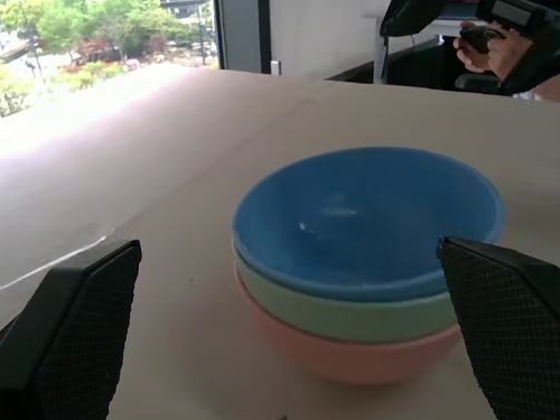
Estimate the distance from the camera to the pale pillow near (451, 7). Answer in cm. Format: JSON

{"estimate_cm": null}

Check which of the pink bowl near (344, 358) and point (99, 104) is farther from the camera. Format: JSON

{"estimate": "point (99, 104)"}

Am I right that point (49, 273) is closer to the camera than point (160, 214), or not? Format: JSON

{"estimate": true}

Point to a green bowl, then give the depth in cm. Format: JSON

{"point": [351, 313], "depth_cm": 18.1}

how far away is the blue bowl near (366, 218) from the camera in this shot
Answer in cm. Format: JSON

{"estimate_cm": 28.9}

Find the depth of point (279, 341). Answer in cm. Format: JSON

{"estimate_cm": 21.4}

